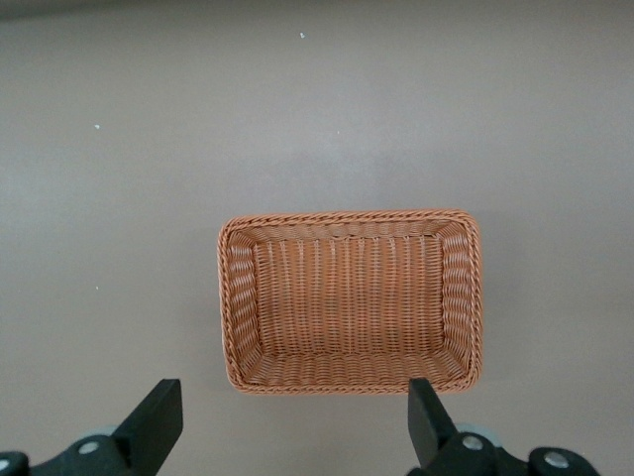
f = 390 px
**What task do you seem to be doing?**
Possibly reaching toward a container

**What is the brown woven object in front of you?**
An empty wicker basket

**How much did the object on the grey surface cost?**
I can't tell its price from a photo.

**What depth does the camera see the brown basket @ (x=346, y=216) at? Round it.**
0.51 m

